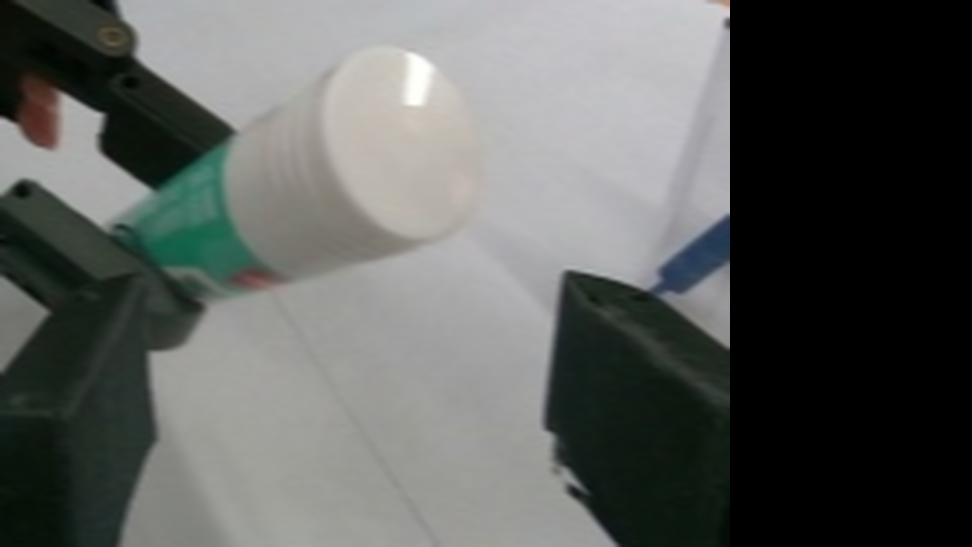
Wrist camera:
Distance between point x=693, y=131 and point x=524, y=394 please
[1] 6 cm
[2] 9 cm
2
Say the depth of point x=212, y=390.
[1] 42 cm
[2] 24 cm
2
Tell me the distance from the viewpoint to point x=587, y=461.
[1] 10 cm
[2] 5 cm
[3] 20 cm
1
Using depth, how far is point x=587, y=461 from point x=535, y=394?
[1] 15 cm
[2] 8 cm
1
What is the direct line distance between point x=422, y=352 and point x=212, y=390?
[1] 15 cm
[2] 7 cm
2
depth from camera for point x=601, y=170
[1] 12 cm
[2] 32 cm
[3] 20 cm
2
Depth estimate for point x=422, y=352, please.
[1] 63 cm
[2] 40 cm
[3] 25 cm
3
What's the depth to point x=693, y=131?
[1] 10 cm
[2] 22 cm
2
